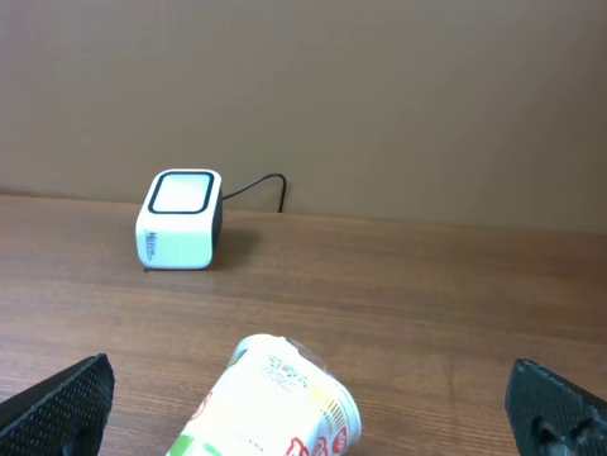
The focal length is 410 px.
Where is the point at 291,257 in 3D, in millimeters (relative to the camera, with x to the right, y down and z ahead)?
(-15, 38, 526)

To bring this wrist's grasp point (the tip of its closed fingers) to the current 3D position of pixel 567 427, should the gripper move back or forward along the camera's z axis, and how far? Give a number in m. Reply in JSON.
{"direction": "back", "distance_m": 0.022}

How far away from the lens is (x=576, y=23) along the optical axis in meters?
0.486

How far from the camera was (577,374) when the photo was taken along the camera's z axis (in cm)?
34.8

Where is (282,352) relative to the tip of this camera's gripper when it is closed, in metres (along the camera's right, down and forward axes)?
(-0.013, 0.038, 0.146)

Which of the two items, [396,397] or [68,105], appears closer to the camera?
[396,397]

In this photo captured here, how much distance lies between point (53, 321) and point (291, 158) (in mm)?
367

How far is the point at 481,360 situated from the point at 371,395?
112 mm

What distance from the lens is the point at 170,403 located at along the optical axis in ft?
1.050

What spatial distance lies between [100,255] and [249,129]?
0.267m

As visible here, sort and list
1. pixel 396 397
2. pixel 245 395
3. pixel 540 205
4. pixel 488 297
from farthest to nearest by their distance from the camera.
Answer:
pixel 540 205 > pixel 488 297 > pixel 396 397 > pixel 245 395

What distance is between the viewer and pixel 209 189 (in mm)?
524

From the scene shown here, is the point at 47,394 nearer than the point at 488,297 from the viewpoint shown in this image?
Yes

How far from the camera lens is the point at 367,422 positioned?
12.02 inches

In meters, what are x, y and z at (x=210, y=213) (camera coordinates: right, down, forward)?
(-0.111, -0.017, 0.493)

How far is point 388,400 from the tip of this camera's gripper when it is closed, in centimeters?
25.9

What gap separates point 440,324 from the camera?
40.9 centimetres

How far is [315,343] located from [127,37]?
49.4 centimetres

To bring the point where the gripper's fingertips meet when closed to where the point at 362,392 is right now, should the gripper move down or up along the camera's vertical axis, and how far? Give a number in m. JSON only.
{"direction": "down", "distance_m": 0.098}

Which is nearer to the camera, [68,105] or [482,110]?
[482,110]

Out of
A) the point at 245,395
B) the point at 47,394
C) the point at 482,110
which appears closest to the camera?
the point at 47,394

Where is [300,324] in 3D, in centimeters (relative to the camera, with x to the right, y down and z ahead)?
(-0.3, 9.6, 40.8)

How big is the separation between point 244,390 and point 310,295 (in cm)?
23.2

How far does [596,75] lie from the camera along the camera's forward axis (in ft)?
1.662

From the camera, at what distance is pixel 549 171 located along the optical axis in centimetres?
56.8

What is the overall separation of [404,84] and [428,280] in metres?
0.262

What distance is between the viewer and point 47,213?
649 mm
